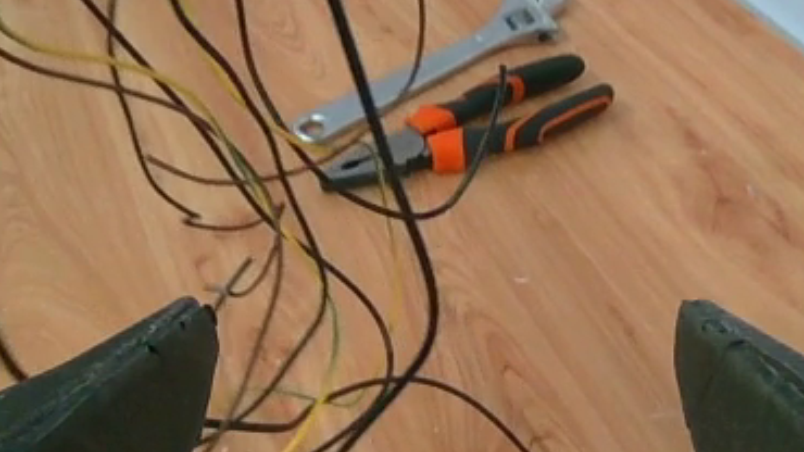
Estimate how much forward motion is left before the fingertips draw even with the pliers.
0.276 m.

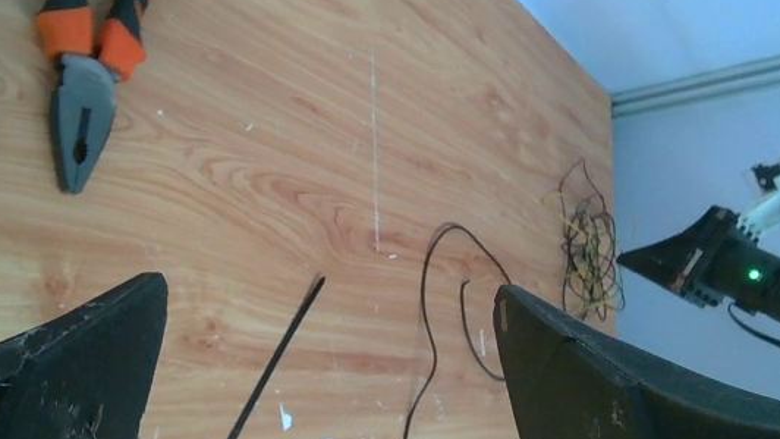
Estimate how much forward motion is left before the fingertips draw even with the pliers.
0.157 m.

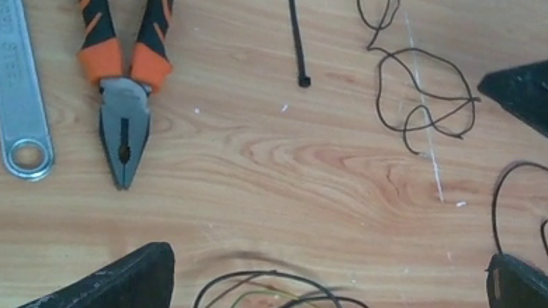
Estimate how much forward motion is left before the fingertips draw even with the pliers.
0.179 m.

